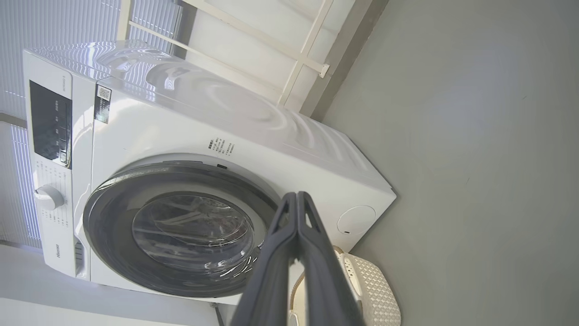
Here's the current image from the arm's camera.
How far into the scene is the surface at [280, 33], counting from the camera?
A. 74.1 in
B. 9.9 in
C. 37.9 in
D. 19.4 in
C
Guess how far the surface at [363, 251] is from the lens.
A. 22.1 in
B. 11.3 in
A
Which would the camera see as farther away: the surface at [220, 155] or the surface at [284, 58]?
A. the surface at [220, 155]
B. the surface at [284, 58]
B
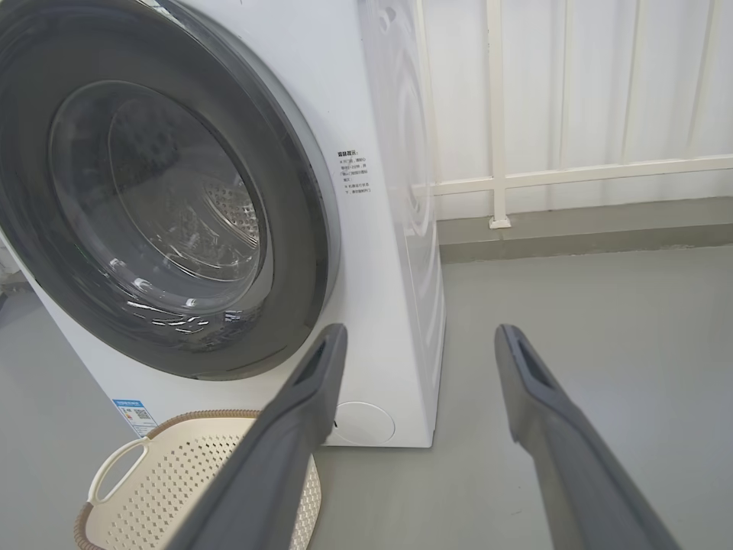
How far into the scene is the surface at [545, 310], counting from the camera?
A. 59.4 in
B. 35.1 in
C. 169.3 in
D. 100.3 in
B
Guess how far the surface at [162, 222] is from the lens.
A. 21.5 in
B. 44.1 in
A
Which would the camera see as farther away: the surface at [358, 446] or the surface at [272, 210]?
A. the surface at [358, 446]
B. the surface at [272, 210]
A
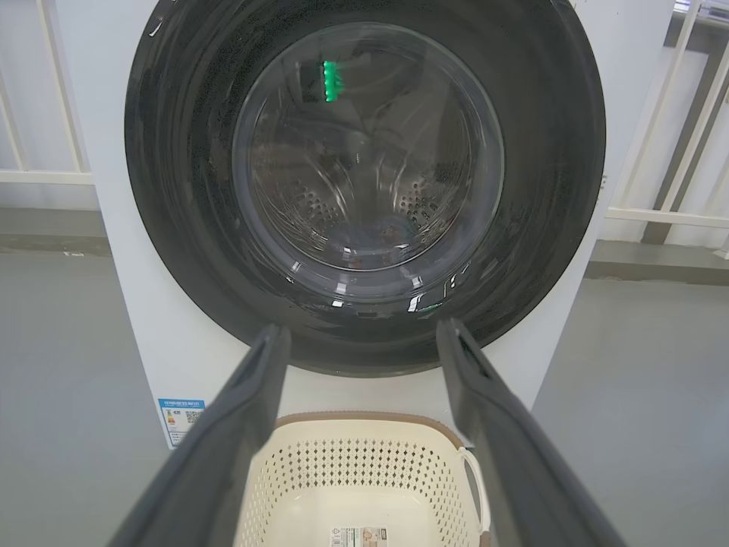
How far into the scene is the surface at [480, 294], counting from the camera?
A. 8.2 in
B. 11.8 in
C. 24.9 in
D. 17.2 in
D
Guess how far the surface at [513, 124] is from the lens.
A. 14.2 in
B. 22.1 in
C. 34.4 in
A
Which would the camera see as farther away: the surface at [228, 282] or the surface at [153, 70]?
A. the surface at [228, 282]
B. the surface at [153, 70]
A
